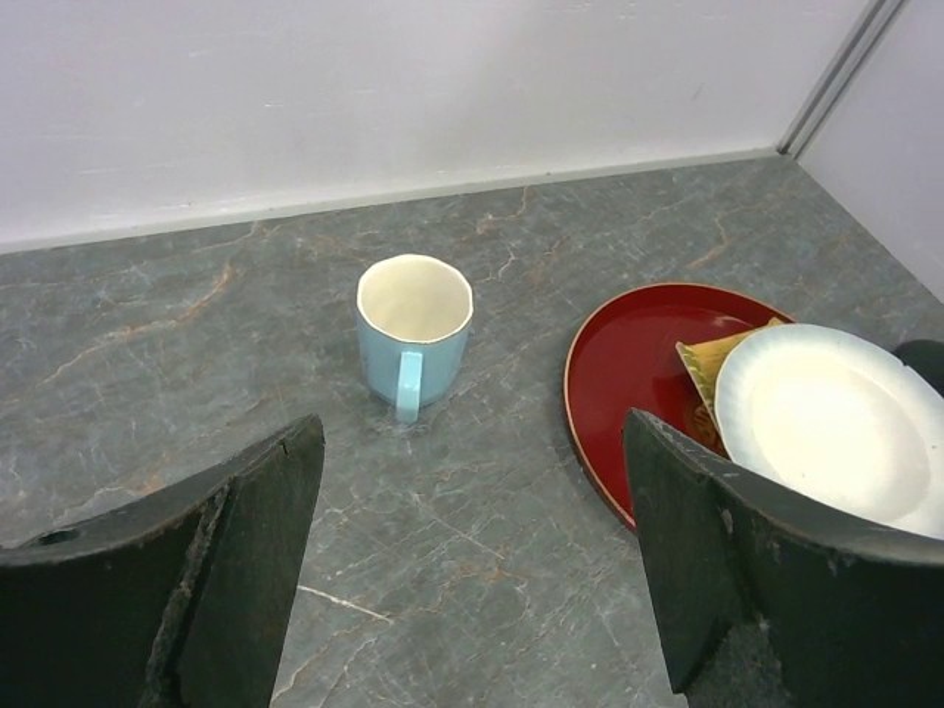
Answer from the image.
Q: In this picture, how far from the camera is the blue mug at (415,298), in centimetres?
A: Estimated at 44.5 centimetres.
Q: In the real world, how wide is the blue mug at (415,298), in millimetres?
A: The blue mug at (415,298): about 76 millimetres.
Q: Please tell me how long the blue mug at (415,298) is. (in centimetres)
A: About 12.4 centimetres, I think.
